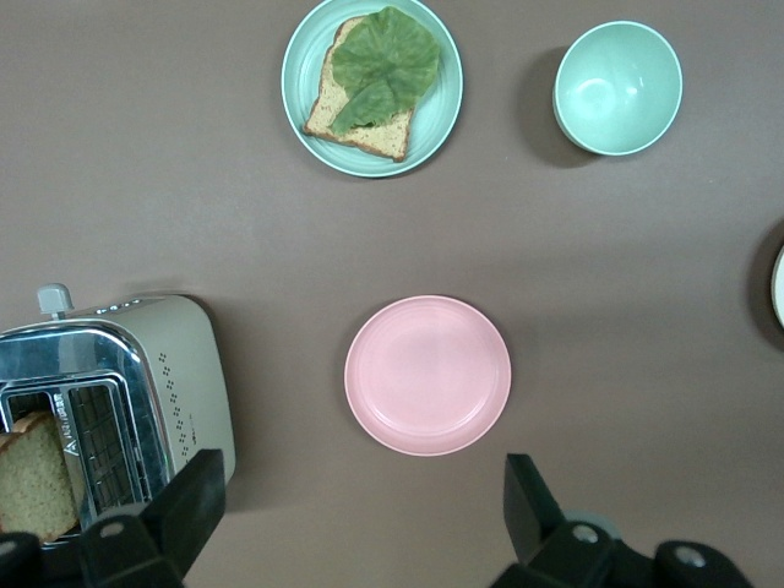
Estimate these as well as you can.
To be in line with the pink plate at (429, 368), the fingertips should slide 5.1cm right.
With the gripper as reference, the toaster sits to the left.
Projected onto the approach axis, the distance from the fingertips to the pink plate comes to 41.8cm.
